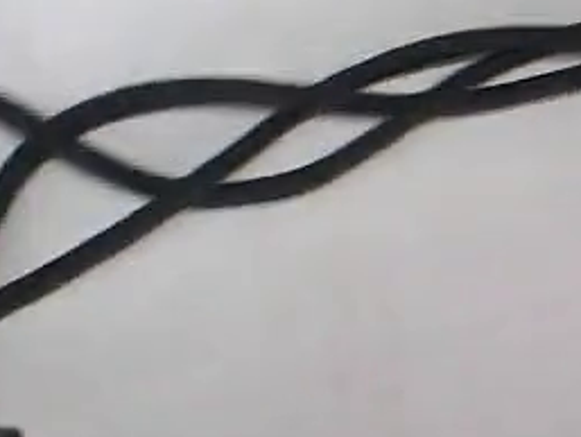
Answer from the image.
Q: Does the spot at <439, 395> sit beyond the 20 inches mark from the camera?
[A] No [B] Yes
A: A
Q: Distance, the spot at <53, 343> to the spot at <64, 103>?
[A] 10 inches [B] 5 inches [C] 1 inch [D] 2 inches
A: D
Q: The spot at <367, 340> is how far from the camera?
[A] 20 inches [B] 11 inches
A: B
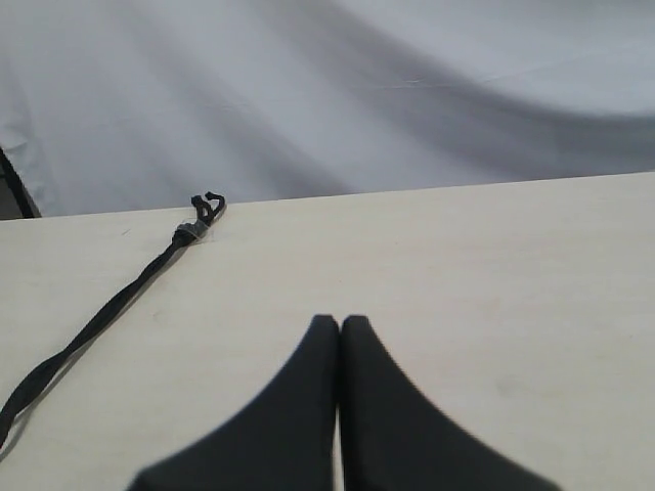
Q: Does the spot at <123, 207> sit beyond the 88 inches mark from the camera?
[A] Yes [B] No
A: B
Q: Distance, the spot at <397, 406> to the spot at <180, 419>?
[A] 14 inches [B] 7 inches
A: A
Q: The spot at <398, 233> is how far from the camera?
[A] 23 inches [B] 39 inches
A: A
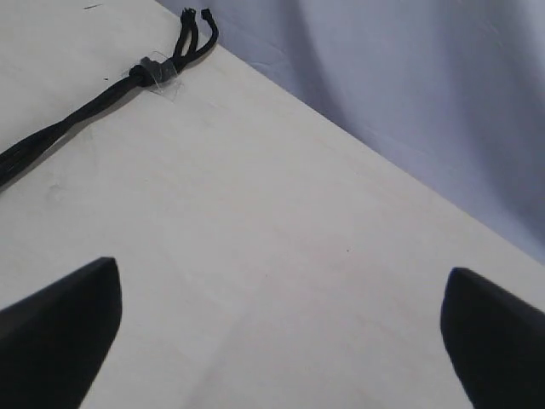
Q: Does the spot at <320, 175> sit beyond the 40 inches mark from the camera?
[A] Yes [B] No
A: B
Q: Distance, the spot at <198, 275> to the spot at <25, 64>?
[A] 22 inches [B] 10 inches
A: B
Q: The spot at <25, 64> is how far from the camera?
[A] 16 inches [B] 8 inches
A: A
